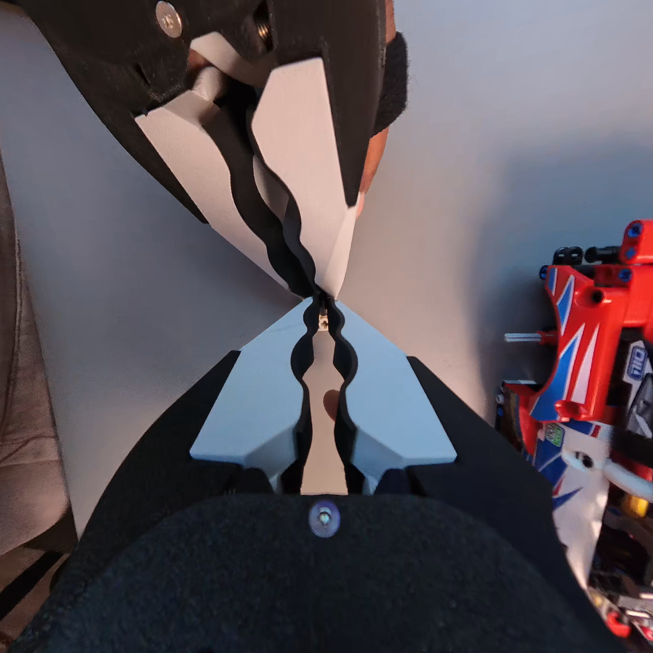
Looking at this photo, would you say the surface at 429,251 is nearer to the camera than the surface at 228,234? No.
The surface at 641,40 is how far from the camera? 12.0 cm or so.
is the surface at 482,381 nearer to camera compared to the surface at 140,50 No.
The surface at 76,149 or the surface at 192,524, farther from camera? The surface at 76,149 is the more distant one.
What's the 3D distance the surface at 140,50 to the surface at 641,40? Best guess: 20.0 cm.
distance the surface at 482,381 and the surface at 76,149 Around 27.4 cm.
